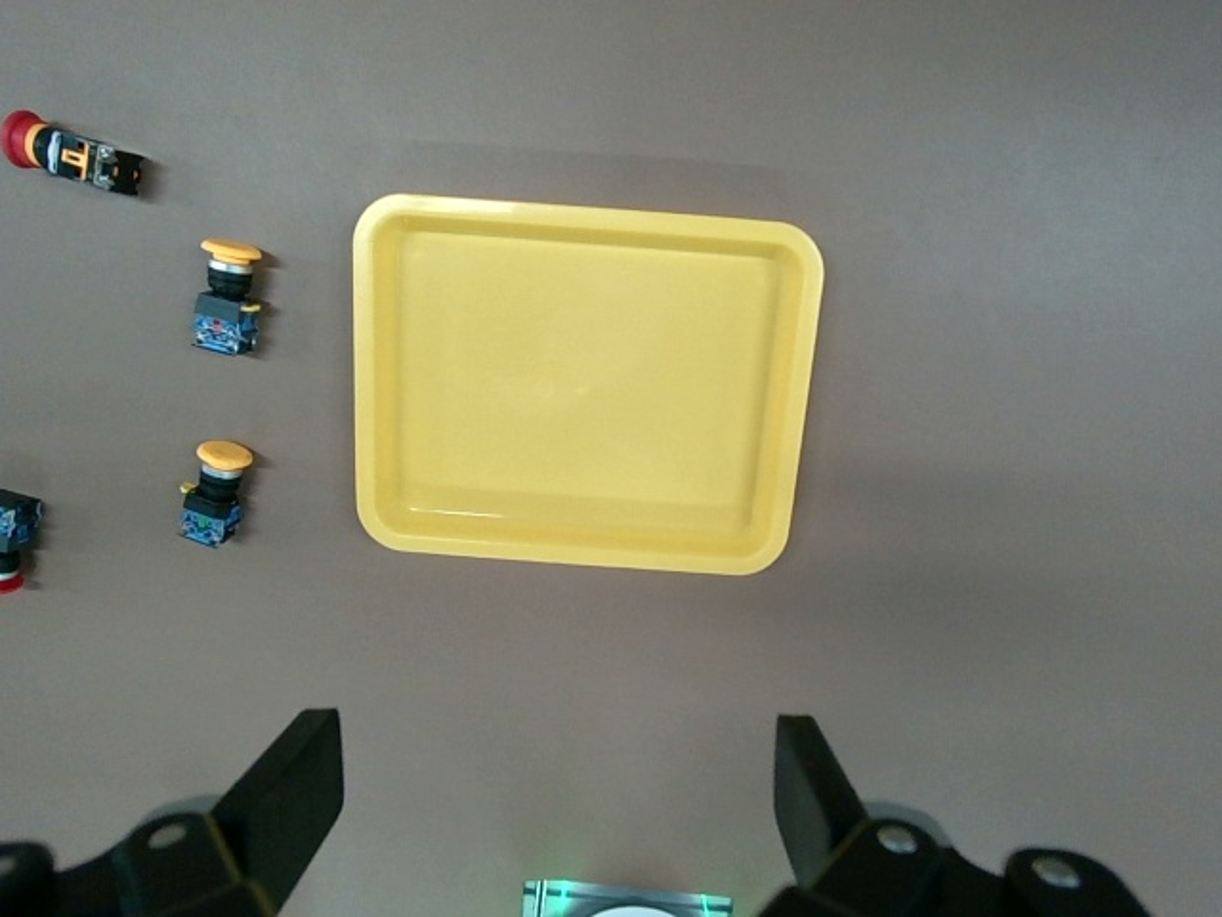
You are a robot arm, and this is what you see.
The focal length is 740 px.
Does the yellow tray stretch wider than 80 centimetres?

No.

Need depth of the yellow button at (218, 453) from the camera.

That's 56.3 centimetres.

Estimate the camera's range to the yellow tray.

Approximately 56.7 centimetres.

